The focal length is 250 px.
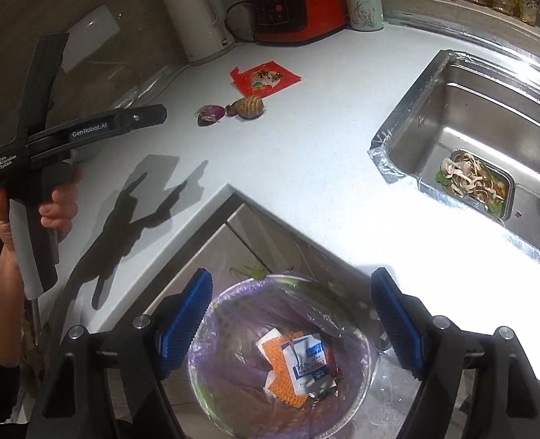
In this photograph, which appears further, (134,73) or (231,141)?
(134,73)

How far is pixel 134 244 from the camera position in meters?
0.280

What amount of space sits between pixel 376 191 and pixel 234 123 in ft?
0.751

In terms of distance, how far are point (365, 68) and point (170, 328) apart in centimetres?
42.7

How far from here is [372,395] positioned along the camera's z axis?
0.729 meters

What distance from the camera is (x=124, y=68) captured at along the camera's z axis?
0.531 meters

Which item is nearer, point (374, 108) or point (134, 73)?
point (374, 108)

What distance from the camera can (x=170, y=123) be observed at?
0.420 m

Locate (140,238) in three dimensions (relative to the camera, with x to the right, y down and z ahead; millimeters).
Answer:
(-162, 25, 281)

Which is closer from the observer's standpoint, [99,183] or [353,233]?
[353,233]

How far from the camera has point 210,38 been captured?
0.525m

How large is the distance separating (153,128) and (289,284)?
15.32 inches

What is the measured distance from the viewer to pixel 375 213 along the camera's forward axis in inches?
8.00

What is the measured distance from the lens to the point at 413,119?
26.9 centimetres

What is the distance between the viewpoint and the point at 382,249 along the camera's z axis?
7.29 inches

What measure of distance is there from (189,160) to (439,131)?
1.681ft

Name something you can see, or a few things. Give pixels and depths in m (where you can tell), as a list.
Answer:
- orange foam net (281, 382)
- steel sink (494, 123): 0.335 m
- purple-lined bin (231, 366): 0.383 m
- white-blue wrapper (310, 358): 0.390 m

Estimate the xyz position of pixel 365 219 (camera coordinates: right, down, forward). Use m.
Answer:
(0.082, 0.000, 0.204)
